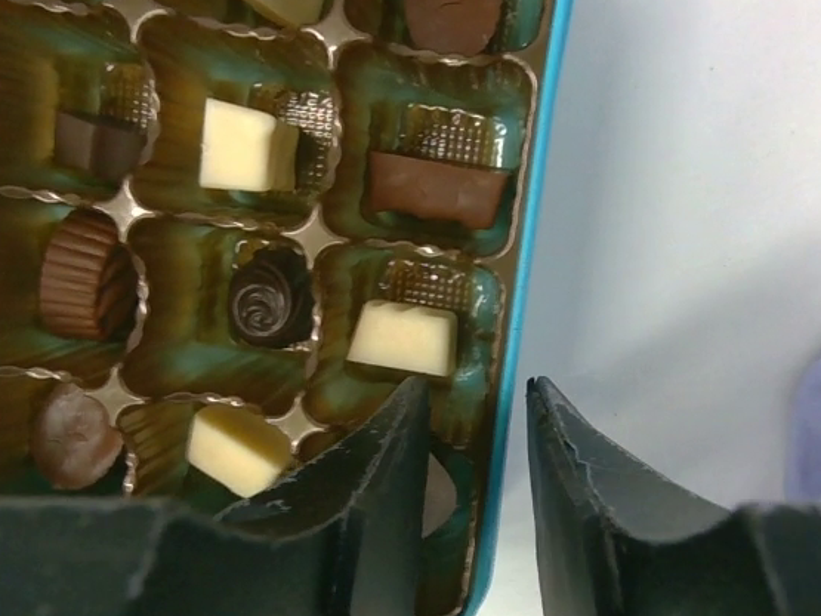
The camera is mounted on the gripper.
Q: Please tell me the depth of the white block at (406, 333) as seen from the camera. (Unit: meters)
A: 0.163 m
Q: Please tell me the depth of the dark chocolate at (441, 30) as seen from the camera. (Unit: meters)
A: 0.152 m
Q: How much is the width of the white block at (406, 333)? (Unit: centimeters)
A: 1.6 cm
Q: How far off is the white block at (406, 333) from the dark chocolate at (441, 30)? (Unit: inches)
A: 2.9 in
